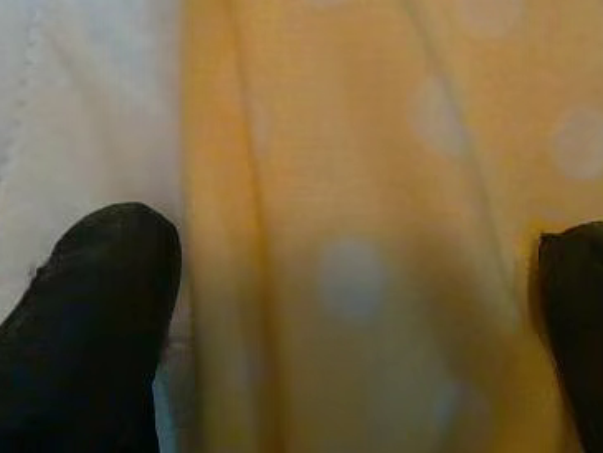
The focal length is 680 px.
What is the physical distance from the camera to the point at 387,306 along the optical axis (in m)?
0.095

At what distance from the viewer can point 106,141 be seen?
0.349 ft

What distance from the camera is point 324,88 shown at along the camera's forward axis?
0.328 ft

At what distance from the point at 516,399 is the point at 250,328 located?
3.9cm

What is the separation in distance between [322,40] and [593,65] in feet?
0.148

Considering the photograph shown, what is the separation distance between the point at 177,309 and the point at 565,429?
58 millimetres

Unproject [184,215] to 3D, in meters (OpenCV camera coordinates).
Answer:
(-0.017, -0.002, 0.097)

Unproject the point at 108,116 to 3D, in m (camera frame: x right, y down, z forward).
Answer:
(-0.031, -0.018, 0.107)

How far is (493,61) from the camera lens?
0.343 ft

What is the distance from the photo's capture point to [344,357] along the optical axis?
9.4 centimetres

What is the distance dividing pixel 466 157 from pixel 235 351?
0.145ft

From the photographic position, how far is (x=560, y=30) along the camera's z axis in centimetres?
10.7

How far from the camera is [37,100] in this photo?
4.23 inches

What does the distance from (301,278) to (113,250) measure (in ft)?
0.086

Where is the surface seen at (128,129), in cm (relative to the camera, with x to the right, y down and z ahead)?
(-2.7, -1.5, 10.5)

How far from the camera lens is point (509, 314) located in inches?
3.88

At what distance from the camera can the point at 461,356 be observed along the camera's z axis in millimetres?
96
